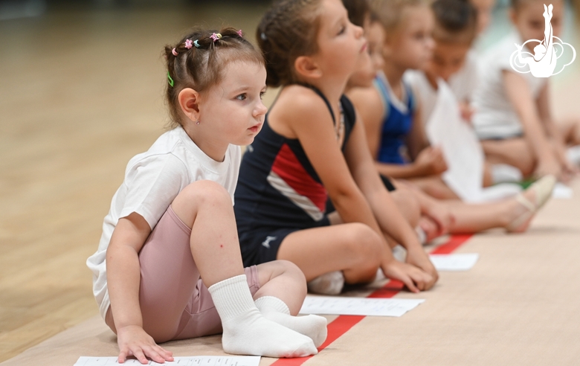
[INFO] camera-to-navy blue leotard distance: 7.1 feet
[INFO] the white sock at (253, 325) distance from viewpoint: 5.7 feet
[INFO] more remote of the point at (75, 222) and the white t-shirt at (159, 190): the point at (75, 222)
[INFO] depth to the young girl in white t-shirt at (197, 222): 5.7 feet
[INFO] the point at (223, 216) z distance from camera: 5.7 feet
